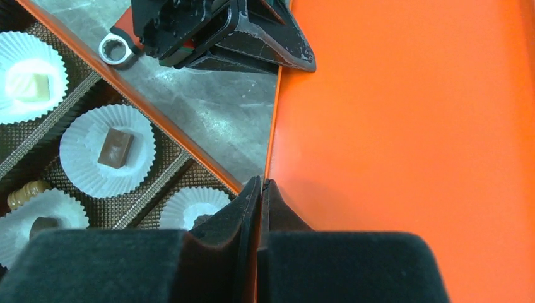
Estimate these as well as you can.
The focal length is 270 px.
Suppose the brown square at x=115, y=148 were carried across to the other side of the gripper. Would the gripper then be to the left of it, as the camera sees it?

Yes

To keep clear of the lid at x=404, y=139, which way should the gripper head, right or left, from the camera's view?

Left

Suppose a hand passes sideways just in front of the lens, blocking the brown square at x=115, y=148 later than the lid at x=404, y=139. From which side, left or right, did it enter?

Right

